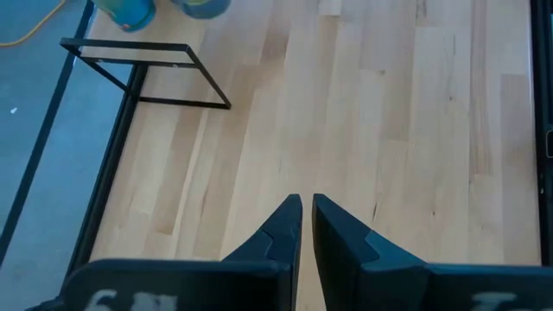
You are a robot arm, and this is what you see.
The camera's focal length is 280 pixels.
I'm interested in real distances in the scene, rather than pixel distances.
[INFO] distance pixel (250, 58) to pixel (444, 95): 36.2 centimeters
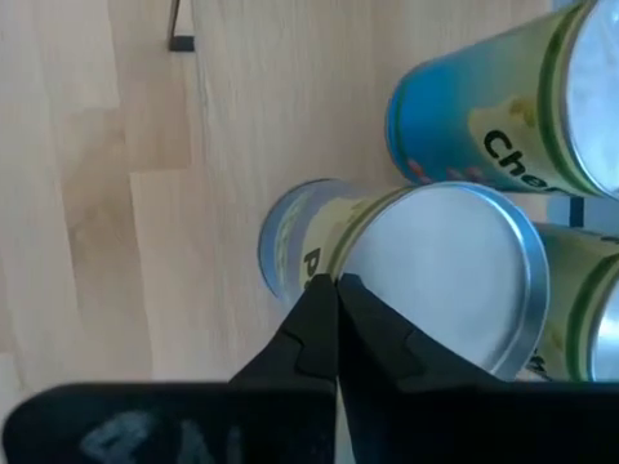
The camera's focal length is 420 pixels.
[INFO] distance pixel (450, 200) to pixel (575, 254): 6.9 centimeters
